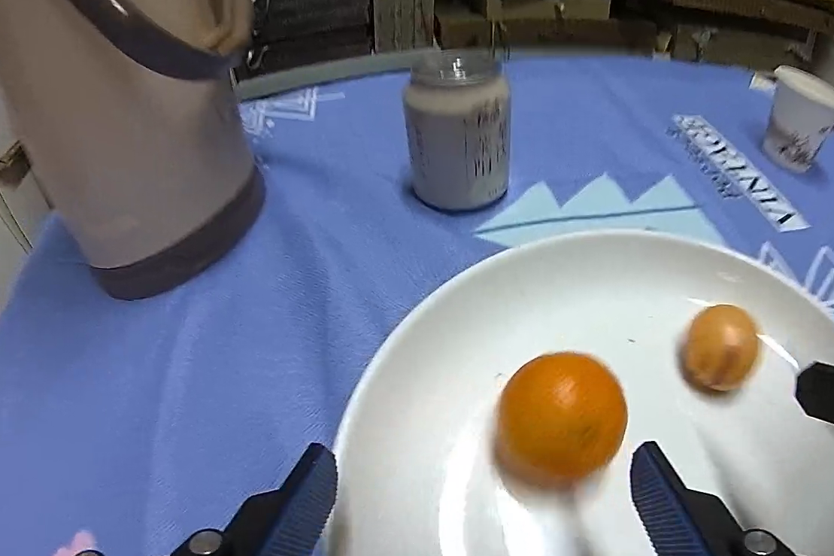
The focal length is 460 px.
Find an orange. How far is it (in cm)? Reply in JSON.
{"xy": [564, 414], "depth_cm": 14.7}
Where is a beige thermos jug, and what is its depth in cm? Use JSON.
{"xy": [121, 88], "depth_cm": 15.9}
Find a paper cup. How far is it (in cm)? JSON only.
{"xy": [806, 108], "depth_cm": 29.8}
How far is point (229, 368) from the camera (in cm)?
21.7
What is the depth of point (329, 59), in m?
1.036
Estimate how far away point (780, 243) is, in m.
0.282
